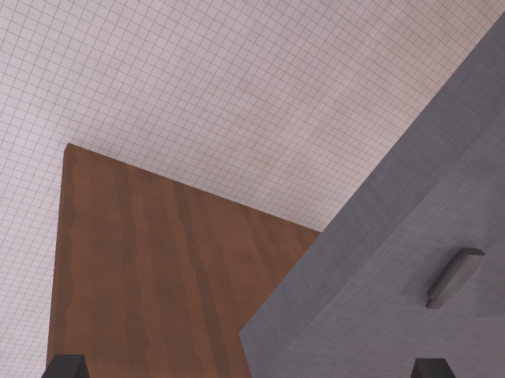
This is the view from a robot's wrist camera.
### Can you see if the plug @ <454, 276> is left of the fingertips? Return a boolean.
False

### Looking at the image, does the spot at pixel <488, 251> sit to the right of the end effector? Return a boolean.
True

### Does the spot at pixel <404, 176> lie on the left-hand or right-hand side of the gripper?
Right

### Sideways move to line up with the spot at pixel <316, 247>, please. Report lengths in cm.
Right 2.9 centimetres

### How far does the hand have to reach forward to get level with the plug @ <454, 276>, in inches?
About 2.7 inches

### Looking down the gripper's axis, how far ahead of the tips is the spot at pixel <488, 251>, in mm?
About 79 millimetres

